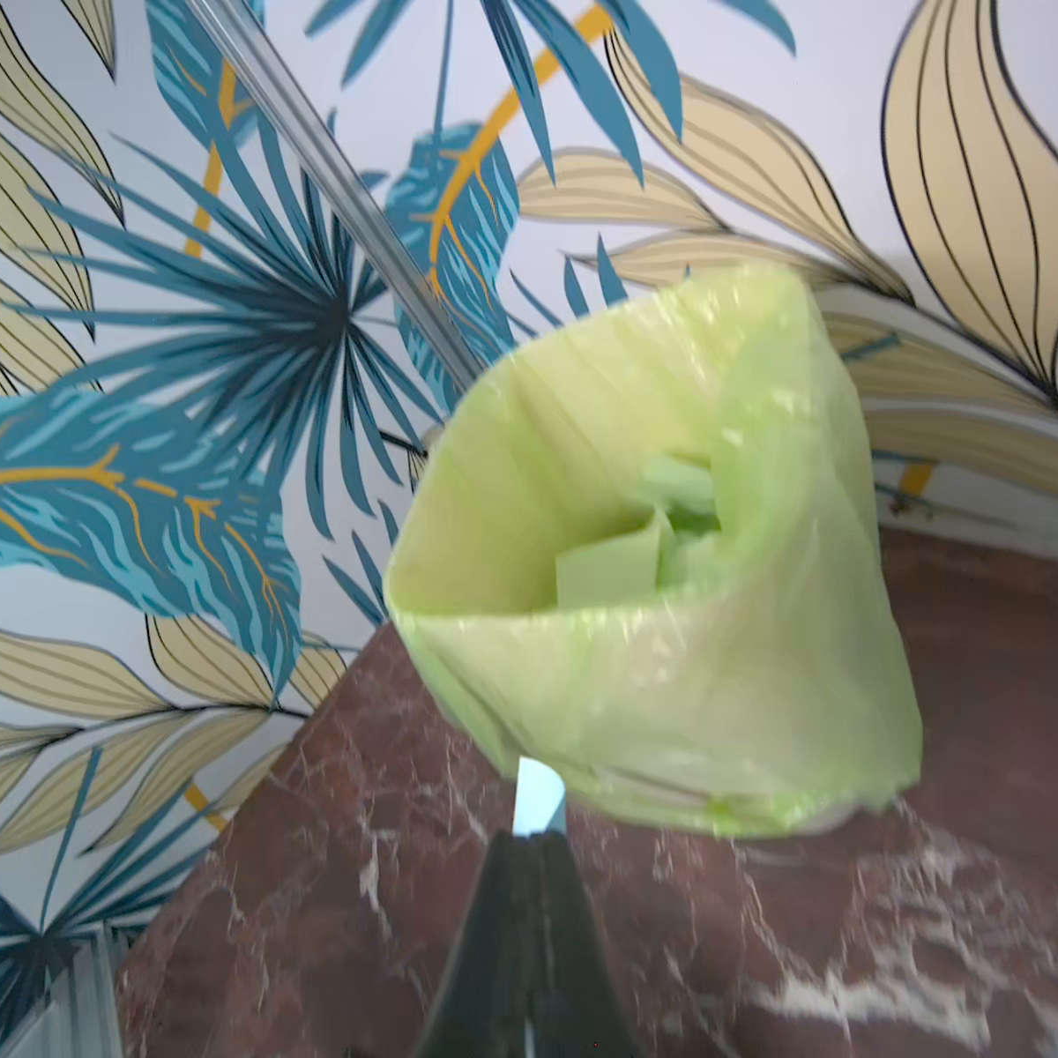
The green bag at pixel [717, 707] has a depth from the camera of 21.6 cm.
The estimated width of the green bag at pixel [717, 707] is 20.2 cm.
